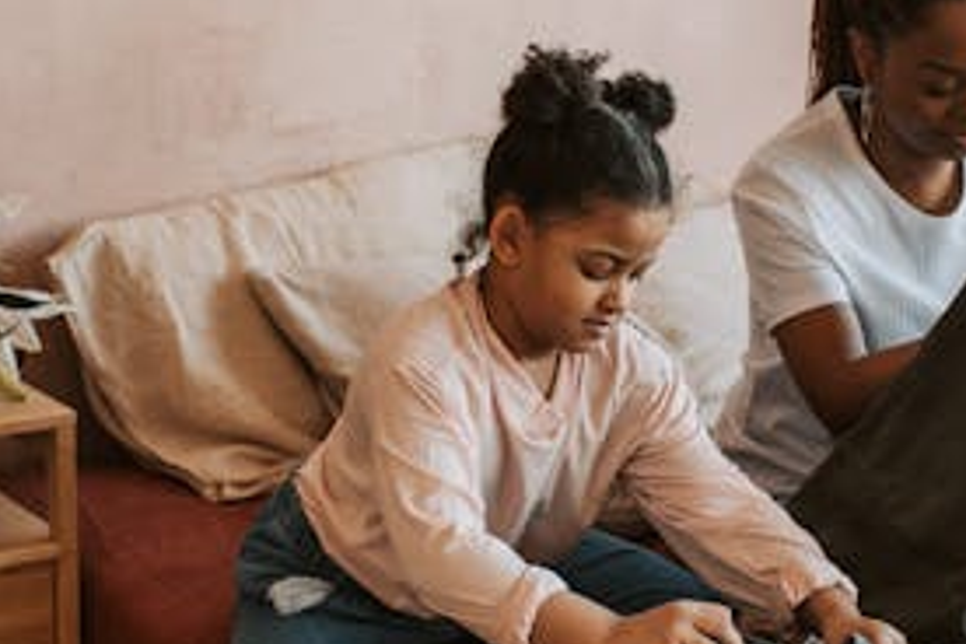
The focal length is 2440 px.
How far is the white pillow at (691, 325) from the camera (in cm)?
297.7
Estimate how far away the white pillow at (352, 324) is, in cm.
276.6
